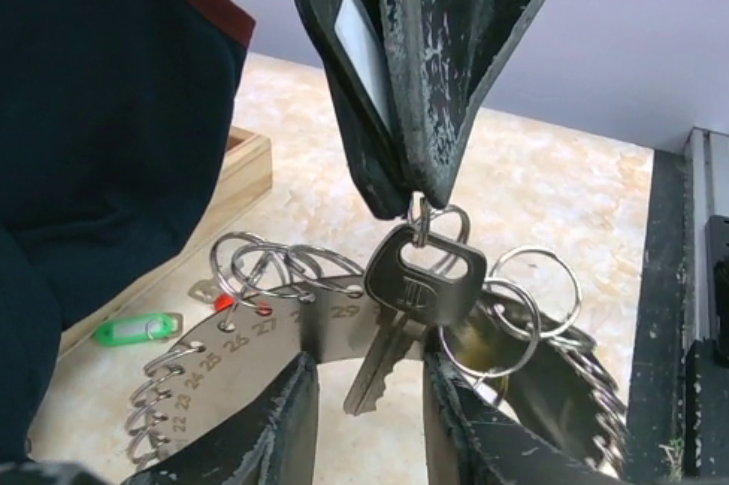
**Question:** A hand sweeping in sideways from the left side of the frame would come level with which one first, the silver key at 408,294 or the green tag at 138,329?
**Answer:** The green tag

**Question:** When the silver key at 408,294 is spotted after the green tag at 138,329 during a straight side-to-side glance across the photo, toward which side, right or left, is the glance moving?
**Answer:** Right

